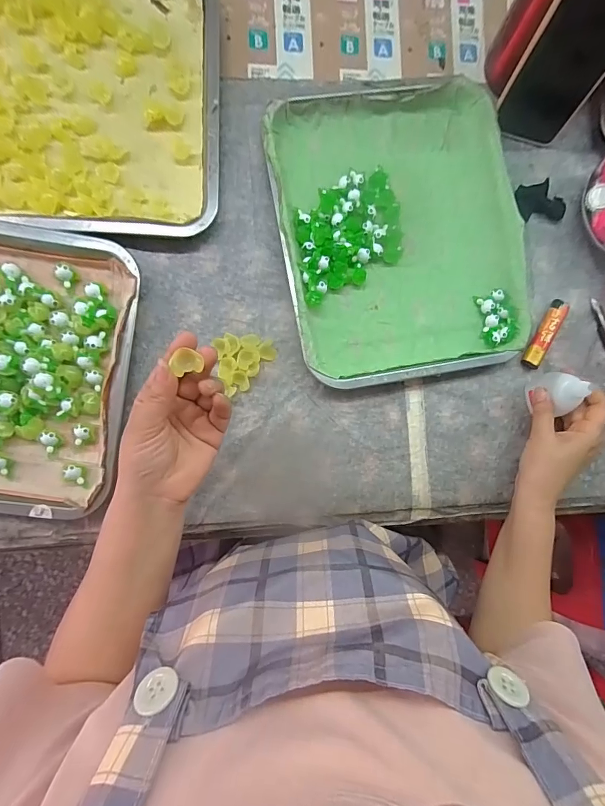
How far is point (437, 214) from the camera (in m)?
0.405
